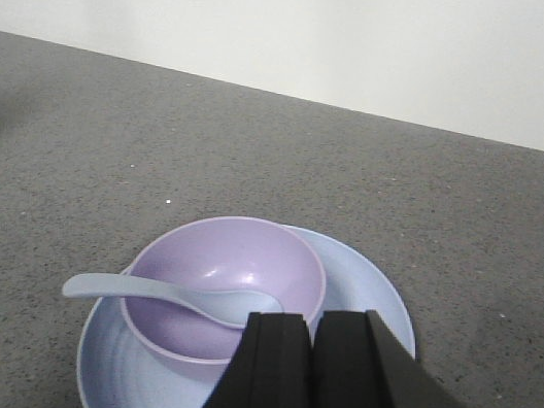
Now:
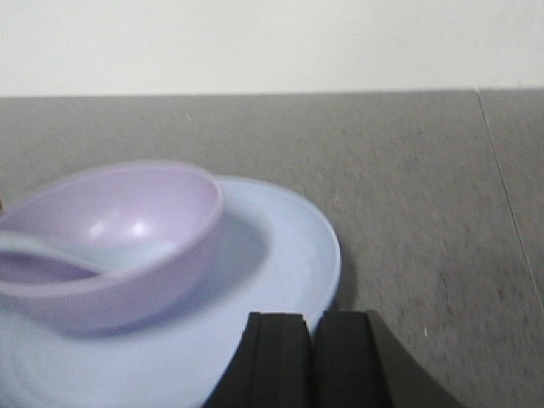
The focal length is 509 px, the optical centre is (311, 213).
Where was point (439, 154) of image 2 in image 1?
[518, 234]
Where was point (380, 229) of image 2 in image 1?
[450, 314]
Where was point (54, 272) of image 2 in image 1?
[174, 306]
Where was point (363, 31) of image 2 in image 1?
[471, 79]
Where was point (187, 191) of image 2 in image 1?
[290, 251]
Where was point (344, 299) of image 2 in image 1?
hidden
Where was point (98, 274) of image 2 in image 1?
[209, 316]
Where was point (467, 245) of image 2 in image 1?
[526, 354]
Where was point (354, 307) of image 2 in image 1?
hidden
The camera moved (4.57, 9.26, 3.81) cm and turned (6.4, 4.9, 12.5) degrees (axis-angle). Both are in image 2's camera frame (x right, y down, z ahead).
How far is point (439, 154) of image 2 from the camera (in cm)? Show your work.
In image 1: (518, 234)
Lens distortion: small
With the camera's turn undone = (518, 234) rotated by (-6.4, -4.9, -12.5) degrees = (476, 250)
Parallax in y = 250 - 154 = 96 px
Pixels from centre = 250 - 213 = 37 px
Depth = (focal length · move down - pixels from centre · move ahead) / parallax = (509 · 9.26 - 37 · 3.81) / 96 = (4713.34 - 140.97) / 96 = 4572.37 / 96 = 47.6 cm
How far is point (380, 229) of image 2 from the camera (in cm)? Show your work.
In image 1: (450, 314)
Lens distortion: small
With the camera's turn undone = (450, 314) rotated by (-6.4, -4.9, -12.5) degrees = (432, 343)
Parallax in y = 343 - 229 = 114 px
Pixels from centre = 343 - 213 = 130 px
Depth = (focal length · move down - pixels from centre · move ahead) / parallax = (509 · 9.26 - 130 · 3.81) / 114 = (4713.34 - 495.3) / 114 = 4218.04 / 114 = 37.0 cm
